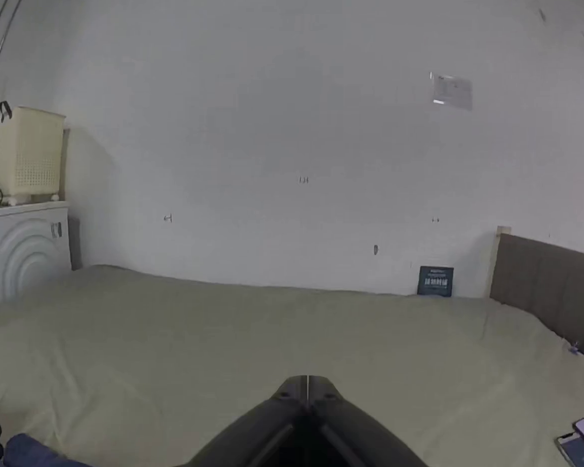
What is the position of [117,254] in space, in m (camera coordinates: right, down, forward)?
(-0.931, 0.096, 1.336)

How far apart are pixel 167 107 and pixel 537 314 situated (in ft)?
5.893

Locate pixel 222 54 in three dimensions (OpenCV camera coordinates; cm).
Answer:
(-34.5, -86.5, 119.1)

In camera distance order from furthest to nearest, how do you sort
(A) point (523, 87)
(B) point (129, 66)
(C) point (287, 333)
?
(B) point (129, 66) → (A) point (523, 87) → (C) point (287, 333)

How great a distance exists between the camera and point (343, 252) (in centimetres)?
122.3

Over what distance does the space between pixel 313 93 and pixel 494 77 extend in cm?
92.9

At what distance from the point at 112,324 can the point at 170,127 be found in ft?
3.111

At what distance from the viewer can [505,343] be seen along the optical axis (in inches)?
24.38

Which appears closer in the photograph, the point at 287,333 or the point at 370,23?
the point at 287,333

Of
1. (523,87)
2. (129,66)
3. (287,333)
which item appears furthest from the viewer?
(129,66)

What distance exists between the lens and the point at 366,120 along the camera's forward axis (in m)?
1.160

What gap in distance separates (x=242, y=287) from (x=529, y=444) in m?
1.091

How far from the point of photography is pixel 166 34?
1.202 m

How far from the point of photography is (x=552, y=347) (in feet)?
1.757

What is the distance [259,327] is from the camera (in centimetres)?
78.6

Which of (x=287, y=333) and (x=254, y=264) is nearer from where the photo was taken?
(x=287, y=333)

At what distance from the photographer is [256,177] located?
1.231 metres

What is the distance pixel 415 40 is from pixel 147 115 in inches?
53.25

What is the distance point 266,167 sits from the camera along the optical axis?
4.011ft

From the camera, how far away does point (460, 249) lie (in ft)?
3.833

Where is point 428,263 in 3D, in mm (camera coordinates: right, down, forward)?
(620, 132, 1193)

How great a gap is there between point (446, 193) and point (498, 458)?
1099mm
